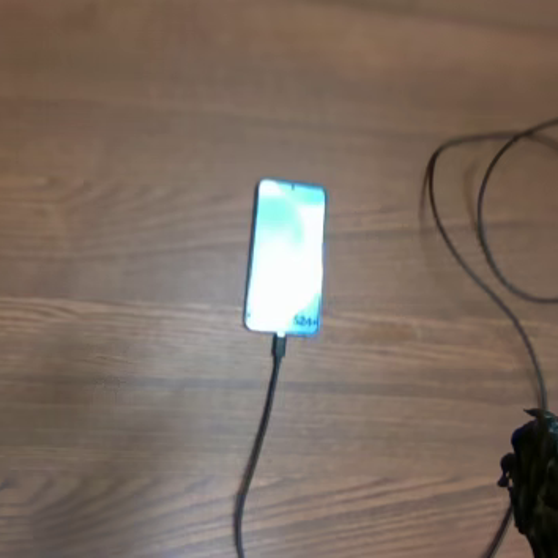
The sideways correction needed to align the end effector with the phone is 5 cm to the right.
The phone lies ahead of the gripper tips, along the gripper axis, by 41 cm.
